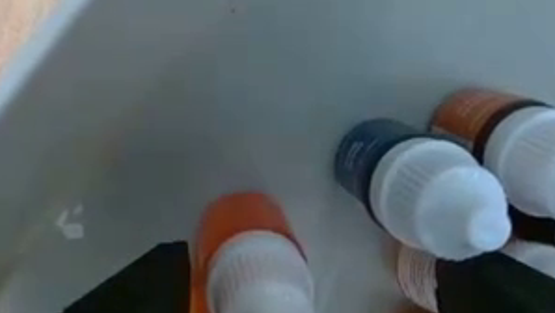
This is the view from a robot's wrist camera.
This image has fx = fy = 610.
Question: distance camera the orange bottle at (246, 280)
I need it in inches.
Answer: 3.6 in.

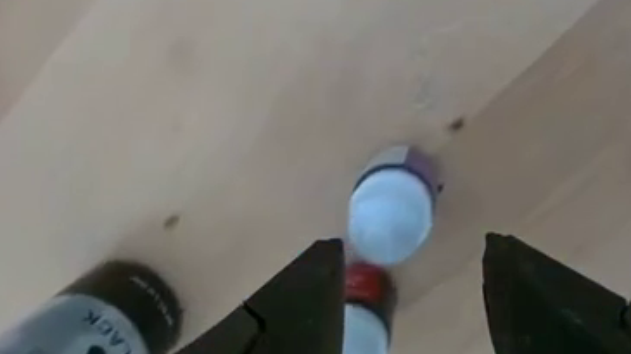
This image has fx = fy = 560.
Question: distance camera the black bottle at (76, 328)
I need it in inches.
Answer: 5.4 in.

